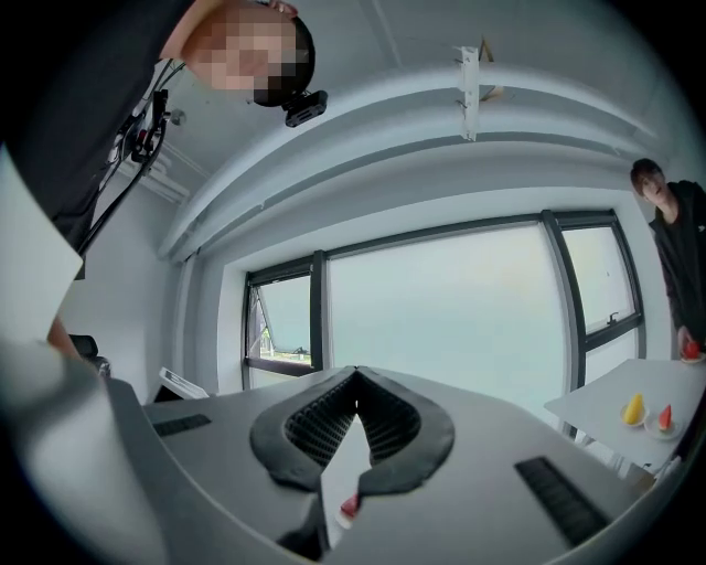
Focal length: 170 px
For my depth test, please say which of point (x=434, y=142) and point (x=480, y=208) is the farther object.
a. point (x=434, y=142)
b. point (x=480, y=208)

b

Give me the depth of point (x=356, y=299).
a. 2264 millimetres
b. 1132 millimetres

b

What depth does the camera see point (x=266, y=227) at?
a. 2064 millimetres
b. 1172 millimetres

b

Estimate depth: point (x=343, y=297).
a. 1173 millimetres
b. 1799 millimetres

a

